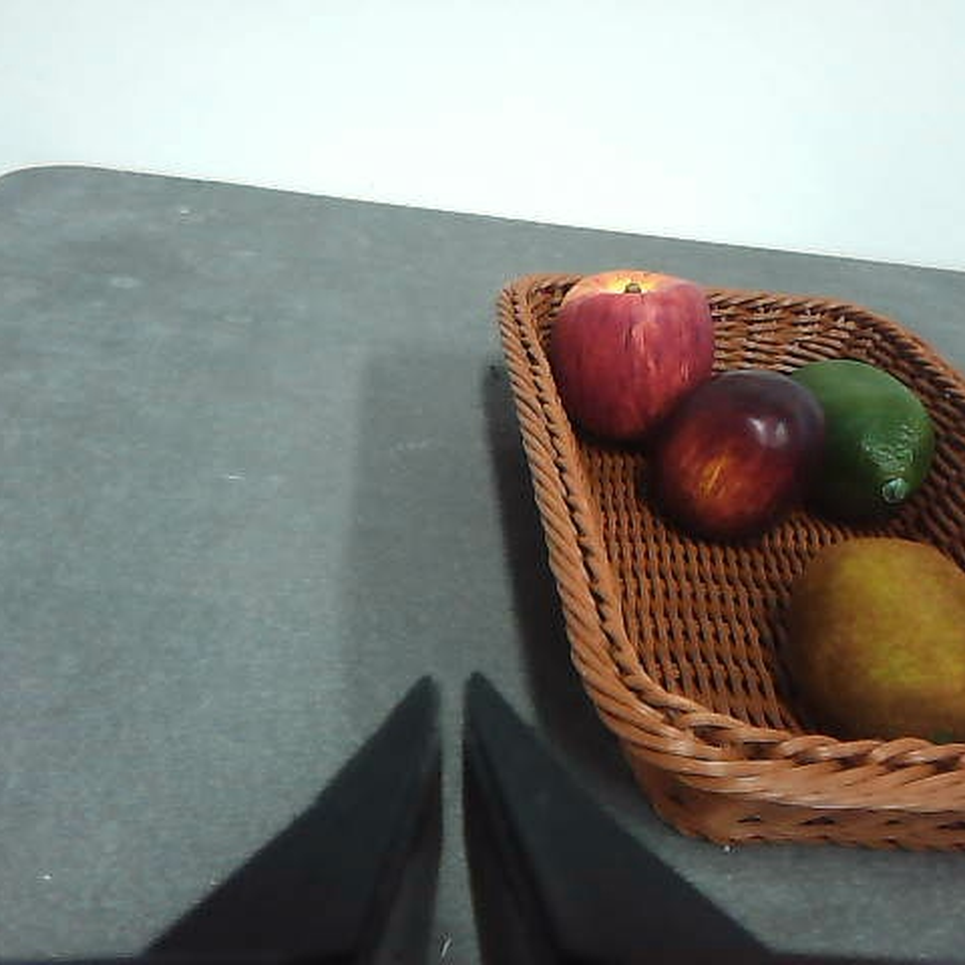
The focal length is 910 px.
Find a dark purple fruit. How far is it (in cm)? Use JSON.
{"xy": [738, 453], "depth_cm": 32.5}
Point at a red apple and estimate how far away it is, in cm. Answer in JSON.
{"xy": [630, 352], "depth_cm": 36.9}
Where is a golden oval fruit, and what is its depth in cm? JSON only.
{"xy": [899, 640], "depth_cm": 26.0}
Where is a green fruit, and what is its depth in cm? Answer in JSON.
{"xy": [865, 435], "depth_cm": 35.1}
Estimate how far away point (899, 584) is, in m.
0.269
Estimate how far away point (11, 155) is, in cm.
67.8
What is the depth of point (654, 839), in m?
0.247
